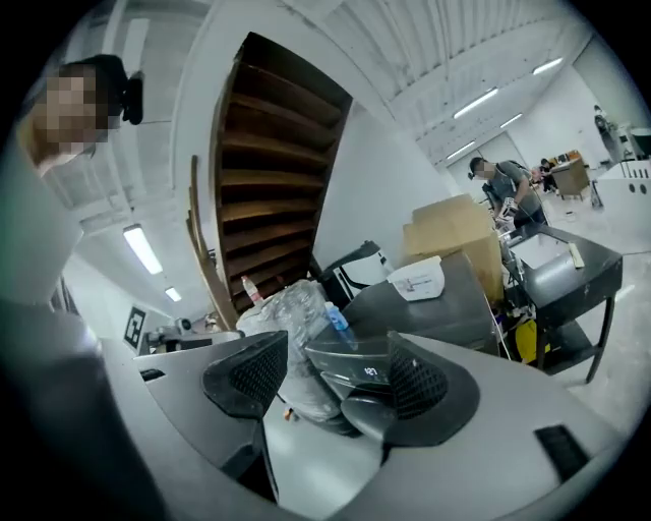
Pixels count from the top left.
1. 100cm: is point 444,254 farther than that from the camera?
no
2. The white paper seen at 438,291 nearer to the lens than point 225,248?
yes
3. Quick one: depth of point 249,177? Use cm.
About 104.4cm from the camera.
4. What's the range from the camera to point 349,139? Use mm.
It's about 1468mm away.
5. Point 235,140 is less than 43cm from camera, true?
no
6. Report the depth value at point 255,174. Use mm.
About 1093mm from the camera.
